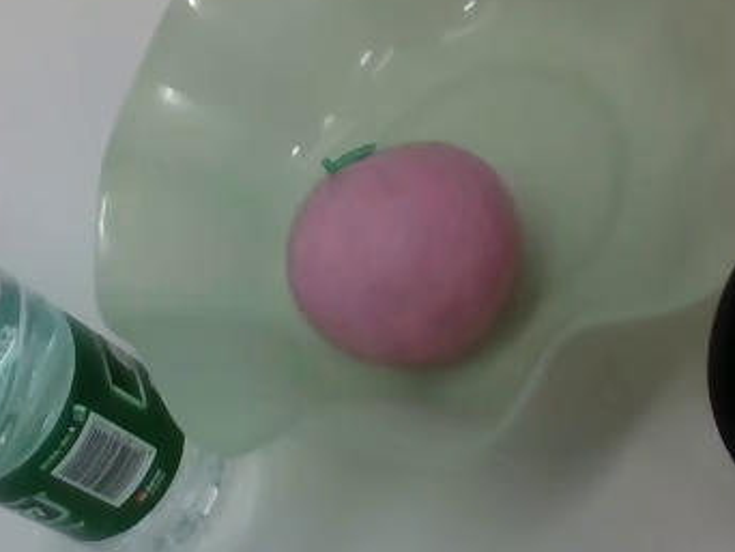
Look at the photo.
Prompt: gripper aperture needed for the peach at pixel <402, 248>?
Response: 6.5cm.

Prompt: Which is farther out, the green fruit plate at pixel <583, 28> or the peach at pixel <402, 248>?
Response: The green fruit plate.

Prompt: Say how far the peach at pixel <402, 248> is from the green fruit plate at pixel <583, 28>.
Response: 10.9cm.

